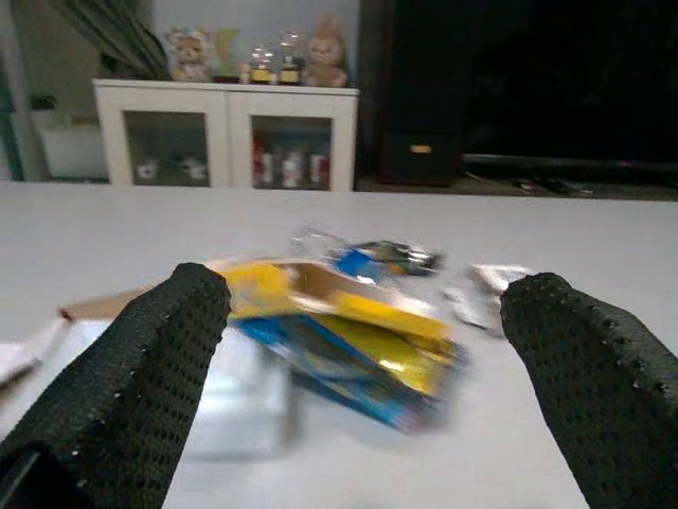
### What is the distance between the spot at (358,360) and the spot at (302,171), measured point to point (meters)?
1.059 meters

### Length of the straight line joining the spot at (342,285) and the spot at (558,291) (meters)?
0.169 meters

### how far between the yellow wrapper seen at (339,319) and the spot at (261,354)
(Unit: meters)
0.060 meters

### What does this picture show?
It shows a gripper's two dark fingers above a white table with colourful packaging and wrappers on it, in a room with a white cabinet.

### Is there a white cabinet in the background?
Yes, there is.

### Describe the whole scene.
Two dark, textured gripper fingers reach over a white table holding a blurry yellow and blue package, a white item and some crumpled wrappers. Behind the table is a low white cabinet with glass-fronted doors, with plush toys and small ornaments on top. A large dark screen or panel is at the right, and a curtain hangs at the upper left.

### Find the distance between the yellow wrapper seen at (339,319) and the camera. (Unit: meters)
0.248 meters

